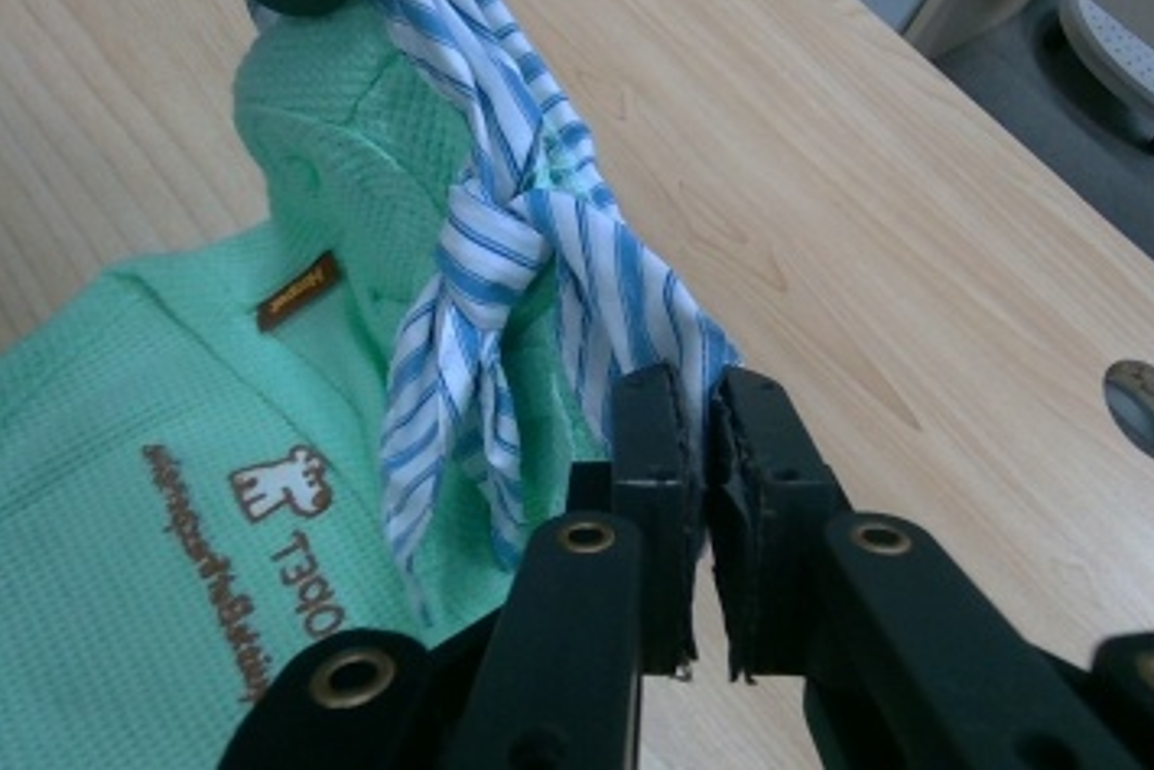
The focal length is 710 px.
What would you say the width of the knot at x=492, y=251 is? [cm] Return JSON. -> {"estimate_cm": 1.4}
